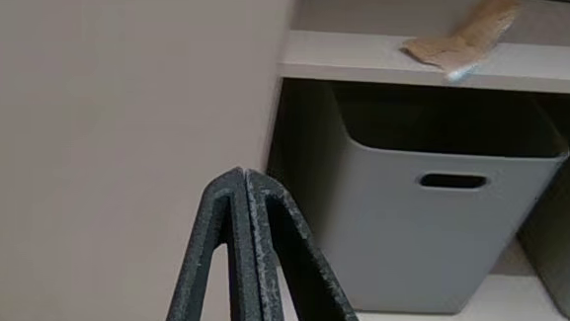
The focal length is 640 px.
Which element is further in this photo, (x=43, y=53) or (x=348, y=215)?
(x=348, y=215)

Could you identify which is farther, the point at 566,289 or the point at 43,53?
the point at 566,289

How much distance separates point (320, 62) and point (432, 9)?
0.623 ft

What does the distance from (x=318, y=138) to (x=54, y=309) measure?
0.40 meters

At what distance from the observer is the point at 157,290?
0.79 metres

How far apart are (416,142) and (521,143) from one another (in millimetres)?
213

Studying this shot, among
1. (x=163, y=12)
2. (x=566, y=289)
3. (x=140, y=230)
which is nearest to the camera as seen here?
(x=163, y=12)

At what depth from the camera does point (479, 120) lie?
3.122 ft

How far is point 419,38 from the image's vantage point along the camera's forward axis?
2.306 ft

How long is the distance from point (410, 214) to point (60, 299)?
44.2 centimetres

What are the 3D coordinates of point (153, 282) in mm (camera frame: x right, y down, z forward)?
(-162, 150, 776)

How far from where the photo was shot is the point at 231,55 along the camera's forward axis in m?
0.59

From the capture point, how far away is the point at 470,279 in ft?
2.94

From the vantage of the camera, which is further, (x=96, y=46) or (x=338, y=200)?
(x=338, y=200)

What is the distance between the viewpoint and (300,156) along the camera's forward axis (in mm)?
900

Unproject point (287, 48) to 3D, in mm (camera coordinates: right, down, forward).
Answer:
(0, -108, 647)

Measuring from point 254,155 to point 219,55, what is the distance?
0.12 meters

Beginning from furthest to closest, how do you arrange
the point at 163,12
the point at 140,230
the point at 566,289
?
the point at 566,289, the point at 140,230, the point at 163,12

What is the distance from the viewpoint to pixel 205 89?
613 millimetres

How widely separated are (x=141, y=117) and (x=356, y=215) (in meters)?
0.30

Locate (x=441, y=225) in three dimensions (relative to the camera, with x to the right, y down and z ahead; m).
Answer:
(0.184, 0.080, 0.813)

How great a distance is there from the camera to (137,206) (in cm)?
69.4

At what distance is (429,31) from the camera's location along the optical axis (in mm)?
720
